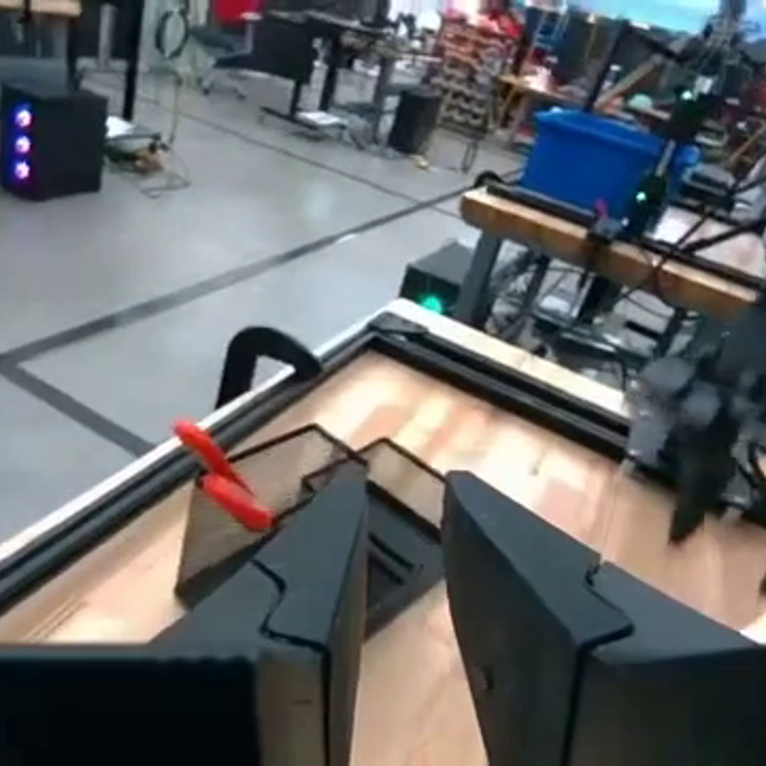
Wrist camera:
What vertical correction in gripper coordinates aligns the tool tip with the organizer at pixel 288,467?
Shift 14.7cm down.
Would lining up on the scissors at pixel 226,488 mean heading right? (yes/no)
no
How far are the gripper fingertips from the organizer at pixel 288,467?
About 34.8cm straight-line.
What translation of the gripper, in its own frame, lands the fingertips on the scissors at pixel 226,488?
Go 7.1cm left, 10.4cm down and 20.0cm forward.
